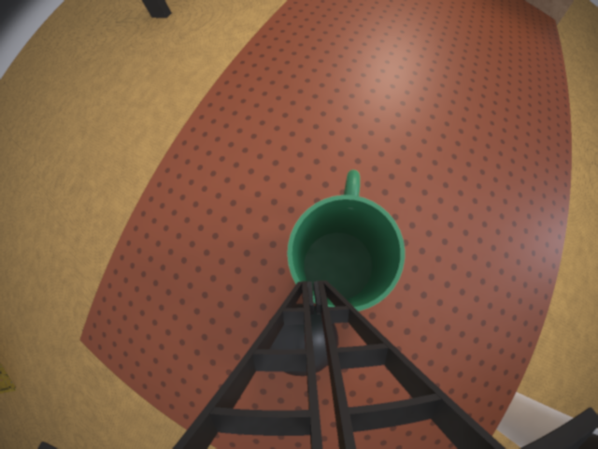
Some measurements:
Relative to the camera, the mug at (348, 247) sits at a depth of 28.7 cm.
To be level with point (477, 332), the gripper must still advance 9.8 cm.
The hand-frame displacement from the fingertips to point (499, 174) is 24.8 cm to the right, 2.9 cm up and 18.8 cm forward.
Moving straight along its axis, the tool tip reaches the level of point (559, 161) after 19.1 cm.
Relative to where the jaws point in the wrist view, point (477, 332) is 13.1 cm down.
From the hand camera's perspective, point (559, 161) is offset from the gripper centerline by 5.9 cm up.
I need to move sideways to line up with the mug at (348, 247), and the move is 4.7 cm to the right.
